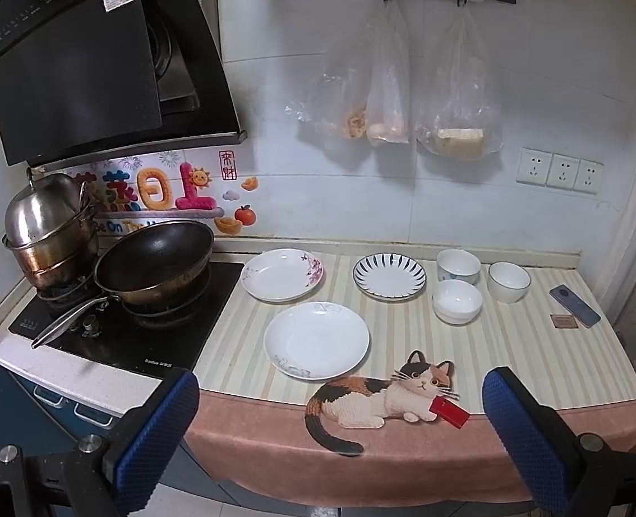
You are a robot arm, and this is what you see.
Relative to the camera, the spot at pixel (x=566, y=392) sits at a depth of 52.8 centimeters.
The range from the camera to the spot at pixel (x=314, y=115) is 68.4 centimeters.
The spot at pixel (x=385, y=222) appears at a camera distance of 89.8 centimeters.
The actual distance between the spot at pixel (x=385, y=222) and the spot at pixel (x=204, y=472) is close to 83.0 centimeters.
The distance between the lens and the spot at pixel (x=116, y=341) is 71.4 centimeters.
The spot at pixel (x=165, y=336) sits 73.0 centimeters from the camera.
